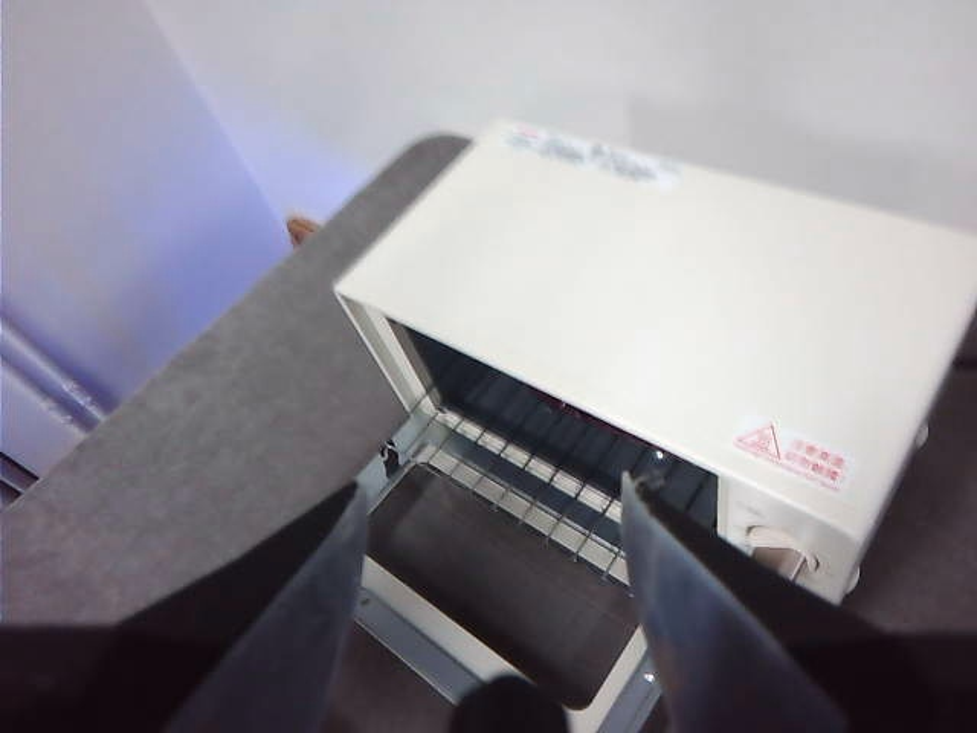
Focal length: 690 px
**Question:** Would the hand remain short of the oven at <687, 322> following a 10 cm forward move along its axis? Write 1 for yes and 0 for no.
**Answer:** 1

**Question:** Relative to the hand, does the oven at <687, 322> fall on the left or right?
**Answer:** right

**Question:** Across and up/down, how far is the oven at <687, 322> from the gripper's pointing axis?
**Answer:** right 10.4 cm and down 4.4 cm

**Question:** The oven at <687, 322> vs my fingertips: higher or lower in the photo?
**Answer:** higher

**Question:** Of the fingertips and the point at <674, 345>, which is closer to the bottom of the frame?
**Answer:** the fingertips

